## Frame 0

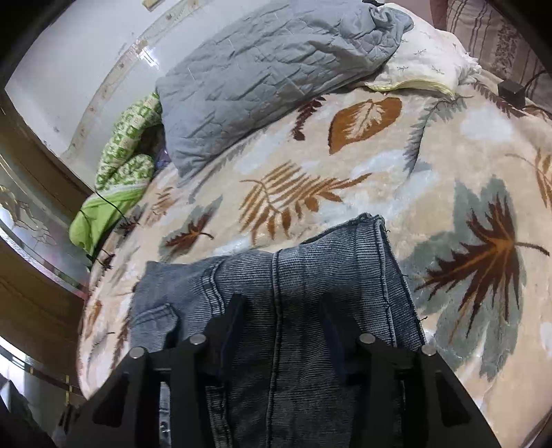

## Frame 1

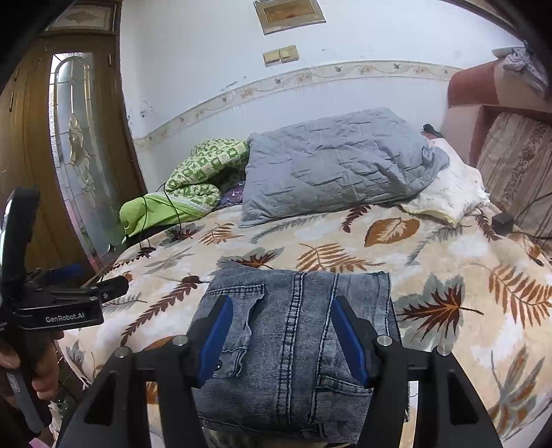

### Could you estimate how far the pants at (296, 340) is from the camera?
Roughly 18.6 cm

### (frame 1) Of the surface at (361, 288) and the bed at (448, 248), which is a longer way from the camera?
The bed at (448, 248)

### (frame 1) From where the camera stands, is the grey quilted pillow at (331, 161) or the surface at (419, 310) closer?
The surface at (419, 310)

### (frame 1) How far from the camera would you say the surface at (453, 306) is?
Roughly 20.6 cm

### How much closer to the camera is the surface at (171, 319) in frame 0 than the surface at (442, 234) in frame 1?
20.4 cm

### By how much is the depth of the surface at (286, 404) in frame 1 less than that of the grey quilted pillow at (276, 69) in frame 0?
16.4 cm

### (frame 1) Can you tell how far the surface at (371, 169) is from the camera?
Roughly 49.9 cm

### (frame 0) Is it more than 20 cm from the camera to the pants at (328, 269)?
No

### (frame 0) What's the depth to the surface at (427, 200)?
Roughly 13.3 cm

